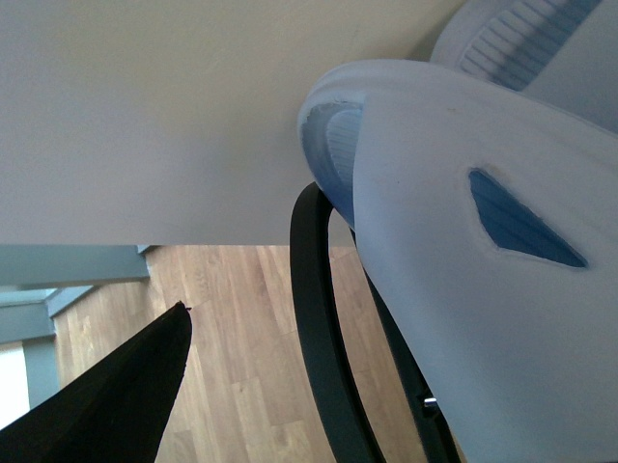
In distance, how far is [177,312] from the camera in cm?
9.6

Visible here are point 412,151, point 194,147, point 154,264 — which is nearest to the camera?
point 412,151

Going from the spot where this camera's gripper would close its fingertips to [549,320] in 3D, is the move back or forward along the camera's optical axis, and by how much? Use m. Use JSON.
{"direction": "back", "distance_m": 0.022}

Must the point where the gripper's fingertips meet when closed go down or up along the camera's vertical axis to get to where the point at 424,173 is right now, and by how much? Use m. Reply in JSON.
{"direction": "up", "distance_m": 0.037}

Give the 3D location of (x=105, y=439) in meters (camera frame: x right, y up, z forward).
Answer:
(-0.035, -0.036, 0.067)

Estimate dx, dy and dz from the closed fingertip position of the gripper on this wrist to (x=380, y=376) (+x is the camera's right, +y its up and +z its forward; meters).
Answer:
(0.132, -0.251, 0.640)

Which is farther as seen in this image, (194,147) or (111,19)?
(194,147)

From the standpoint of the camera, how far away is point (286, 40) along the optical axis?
154 millimetres

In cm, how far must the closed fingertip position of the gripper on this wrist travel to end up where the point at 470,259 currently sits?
3.5

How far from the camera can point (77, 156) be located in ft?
0.597

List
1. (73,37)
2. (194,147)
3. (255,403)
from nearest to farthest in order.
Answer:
1. (73,37)
2. (194,147)
3. (255,403)

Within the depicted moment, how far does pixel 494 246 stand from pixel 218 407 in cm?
108.3

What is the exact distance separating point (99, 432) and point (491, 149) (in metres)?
0.098

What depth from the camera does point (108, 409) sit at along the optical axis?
0.219 ft

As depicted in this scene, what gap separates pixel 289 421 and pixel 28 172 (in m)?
0.837

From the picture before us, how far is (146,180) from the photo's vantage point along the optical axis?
8.71 inches

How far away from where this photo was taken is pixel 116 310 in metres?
1.350

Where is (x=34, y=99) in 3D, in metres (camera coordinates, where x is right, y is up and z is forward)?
(-0.102, 0.051, 0.142)

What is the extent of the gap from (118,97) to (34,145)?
46 mm

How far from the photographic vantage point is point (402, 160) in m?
0.103

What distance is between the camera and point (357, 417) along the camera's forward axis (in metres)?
0.122

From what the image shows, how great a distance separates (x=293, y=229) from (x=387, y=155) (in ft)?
0.194

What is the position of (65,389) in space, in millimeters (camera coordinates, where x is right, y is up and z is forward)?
(-44, -28, 69)

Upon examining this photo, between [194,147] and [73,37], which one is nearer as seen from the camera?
[73,37]

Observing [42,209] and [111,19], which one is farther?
[42,209]

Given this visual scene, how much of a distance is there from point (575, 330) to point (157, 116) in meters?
0.171

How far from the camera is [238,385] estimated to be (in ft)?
3.226
